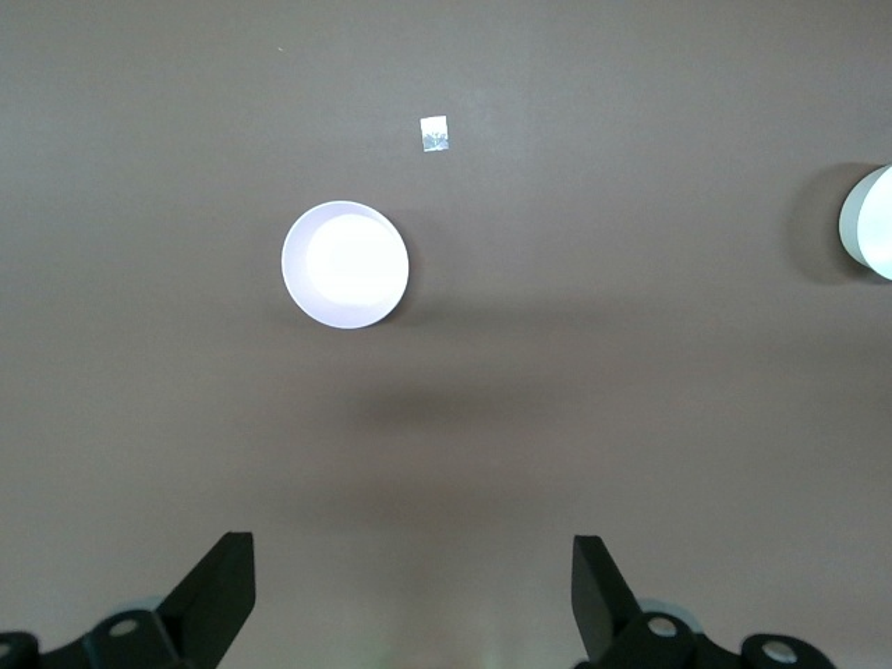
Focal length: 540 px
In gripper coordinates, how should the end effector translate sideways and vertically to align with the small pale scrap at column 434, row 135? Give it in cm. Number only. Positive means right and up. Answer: [-0.6, 22.4]
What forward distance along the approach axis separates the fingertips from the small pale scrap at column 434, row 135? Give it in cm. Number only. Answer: 36.6
